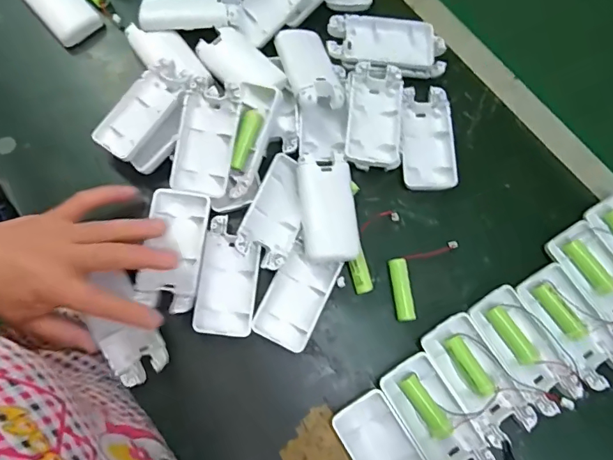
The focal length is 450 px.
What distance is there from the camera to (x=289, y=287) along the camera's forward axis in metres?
0.368

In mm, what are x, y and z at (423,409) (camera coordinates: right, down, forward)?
(88, 136, 339)

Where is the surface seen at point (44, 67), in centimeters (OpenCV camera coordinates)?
(-24.5, -15.2, 41.1)

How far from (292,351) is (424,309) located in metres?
0.111

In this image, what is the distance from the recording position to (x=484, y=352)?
1.163 ft

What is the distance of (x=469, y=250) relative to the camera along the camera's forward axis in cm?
38.5

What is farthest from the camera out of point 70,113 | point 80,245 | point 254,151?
point 70,113

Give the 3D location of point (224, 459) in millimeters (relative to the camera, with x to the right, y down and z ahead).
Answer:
(-64, 178, 345)

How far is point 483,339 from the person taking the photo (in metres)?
0.351

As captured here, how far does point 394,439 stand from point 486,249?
17.2 centimetres

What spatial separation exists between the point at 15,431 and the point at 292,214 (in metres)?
0.240

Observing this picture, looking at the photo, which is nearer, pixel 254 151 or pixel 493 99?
pixel 254 151

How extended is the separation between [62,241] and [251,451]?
0.216 m

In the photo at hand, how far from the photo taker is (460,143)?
41.3 cm

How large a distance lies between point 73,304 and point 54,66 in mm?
238

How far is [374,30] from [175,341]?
0.324m

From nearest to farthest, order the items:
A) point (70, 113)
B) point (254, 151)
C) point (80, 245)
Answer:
point (80, 245) < point (254, 151) < point (70, 113)

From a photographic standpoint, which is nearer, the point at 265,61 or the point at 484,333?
the point at 484,333

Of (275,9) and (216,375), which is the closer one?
(216,375)

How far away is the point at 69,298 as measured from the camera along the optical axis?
315mm

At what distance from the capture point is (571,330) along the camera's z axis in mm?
362

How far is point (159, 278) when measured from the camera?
1.122 feet

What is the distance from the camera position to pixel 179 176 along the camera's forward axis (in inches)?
14.24
